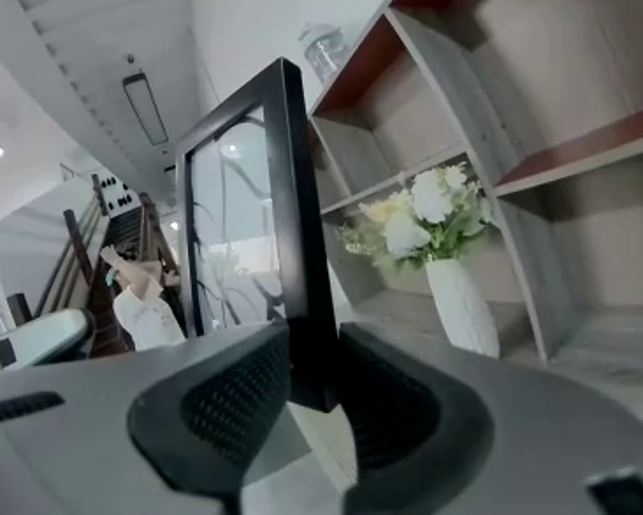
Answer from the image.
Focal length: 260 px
Work out how far the white vase at (461, 301) is from the camera's viewpoint. Roughly is fine. Tell me briefly. Around 0.38 m.
The spot at pixel (97, 311) is how far from the camera? Roughly is fine. Answer in a sentence. Its depth is about 3.26 m.
Which is nearest the camera out of the spot at pixel (232, 392) and the spot at pixel (466, 21)? Answer in a sentence. The spot at pixel (232, 392) is closest.
The spot at pixel (541, 269) — depth? Roughly is fine. Answer in a sentence. It's about 0.32 m away.
camera-to-spot at pixel (81, 299) minus camera-to-spot at pixel (215, 55)? Roughly is fine. Tell me briefly. 1.93 m farther.
From the camera, how far is the spot at pixel (462, 276)? Roughly is fine. Tell me briefly. 0.37 m.
